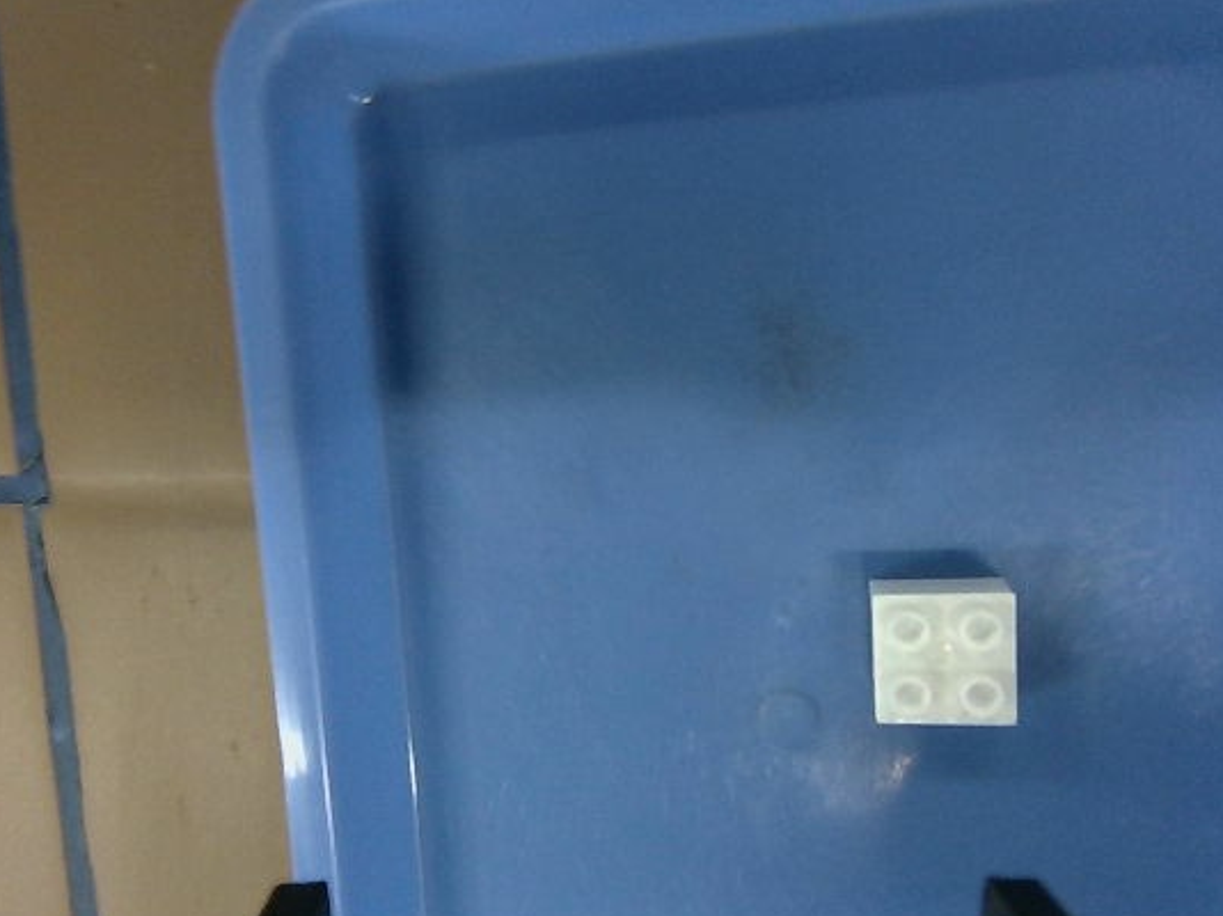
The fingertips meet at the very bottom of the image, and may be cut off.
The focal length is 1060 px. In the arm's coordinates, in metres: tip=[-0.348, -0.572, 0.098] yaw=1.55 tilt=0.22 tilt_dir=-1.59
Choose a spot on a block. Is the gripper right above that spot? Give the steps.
Block: at (942, 633)
Spot straight below the gripper: (734, 674)
Gap right in the picture ≈ 0.050 m
Gap up in the picture ≈ 0.017 m
Picture right, in the arm's axes = (cos(yaw), sin(yaw)) = (cos(1.55), sin(1.55)) = (0.021, 1.000)
Picture up, in the arm's axes = (-sin(yaw), cos(yaw)) = (-1.000, 0.021)
Move = gap right × picture right + gap up × picture up = 0.050 × (0.021, 1.000) + 0.017 × (-1.000, 0.021) = (-0.016, 0.050) m
Goal = tip + move = (-0.348, -0.572) + (-0.016, 0.050) = (-0.364, -0.522) m
Length of the move = √((-0.016)² + 0.050²) = 0.052 m
Lined up (within 0.02 m)? 0.052 ≥ 0.02, so no
